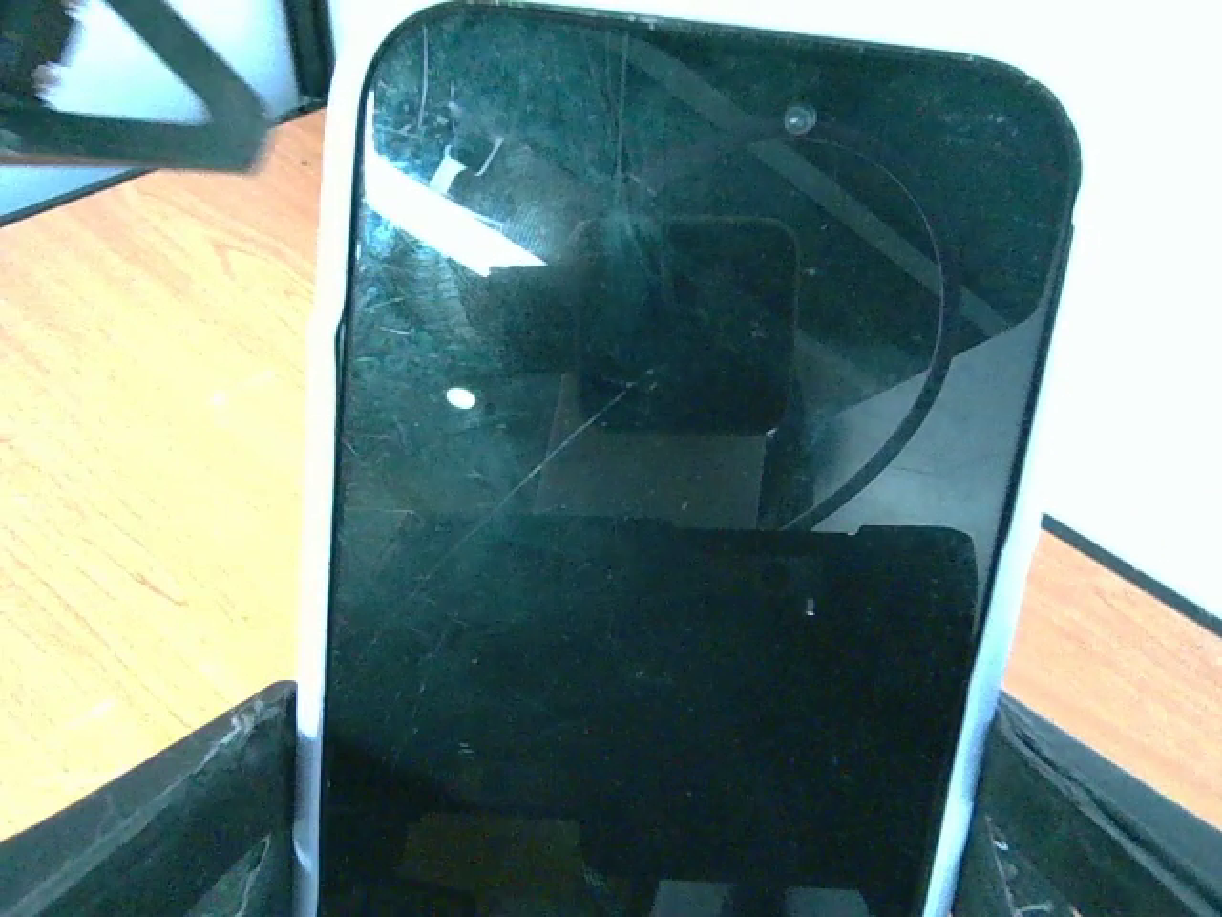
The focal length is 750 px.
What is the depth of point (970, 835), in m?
0.08
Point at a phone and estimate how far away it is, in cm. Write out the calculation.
Pixel: (680, 333)
Edges: (311, 454), (1025, 480)
Size in pixels = √((1025 - 311)² + (480 - 454)²) = 714 px
Physical size ≈ 7.2 cm
Depth = focal length · physical size / size in pixels = 750 · 7.2 / 714 = 7.6 cm
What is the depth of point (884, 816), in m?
0.08
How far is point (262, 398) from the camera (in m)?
0.45
